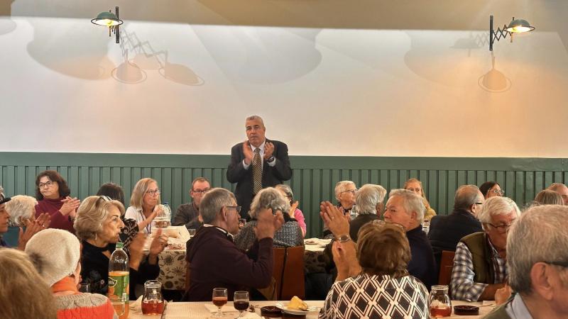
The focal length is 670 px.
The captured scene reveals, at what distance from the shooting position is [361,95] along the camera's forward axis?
29.1 feet

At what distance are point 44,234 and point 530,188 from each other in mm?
7752

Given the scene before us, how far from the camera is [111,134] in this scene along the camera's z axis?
28.3 ft

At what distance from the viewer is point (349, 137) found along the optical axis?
8852 mm

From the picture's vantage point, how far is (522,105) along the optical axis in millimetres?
8945

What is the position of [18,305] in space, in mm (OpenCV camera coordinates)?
(-606, 334, 1527)

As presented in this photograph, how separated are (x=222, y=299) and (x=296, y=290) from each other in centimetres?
159

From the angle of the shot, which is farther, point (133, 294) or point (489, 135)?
point (489, 135)

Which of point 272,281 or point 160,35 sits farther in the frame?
point 160,35

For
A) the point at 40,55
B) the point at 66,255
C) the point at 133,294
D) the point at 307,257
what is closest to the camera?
the point at 66,255

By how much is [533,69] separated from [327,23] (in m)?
2.83

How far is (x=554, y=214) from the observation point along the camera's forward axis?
1520 mm

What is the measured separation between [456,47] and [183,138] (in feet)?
12.6

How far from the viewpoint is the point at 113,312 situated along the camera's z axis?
2.45m

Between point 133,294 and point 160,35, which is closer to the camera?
point 133,294

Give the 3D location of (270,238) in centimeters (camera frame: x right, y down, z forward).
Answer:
(-8, 46, 390)

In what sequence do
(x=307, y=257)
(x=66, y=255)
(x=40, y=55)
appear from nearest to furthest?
(x=66, y=255), (x=307, y=257), (x=40, y=55)

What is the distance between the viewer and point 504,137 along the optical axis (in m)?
8.97

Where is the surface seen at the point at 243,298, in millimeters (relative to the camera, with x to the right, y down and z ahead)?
(-187, 649, 3107)

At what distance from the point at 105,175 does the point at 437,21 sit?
4.83 meters

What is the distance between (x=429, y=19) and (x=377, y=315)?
6.92m

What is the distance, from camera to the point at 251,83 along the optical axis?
8727 millimetres

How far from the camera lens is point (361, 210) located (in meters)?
5.29
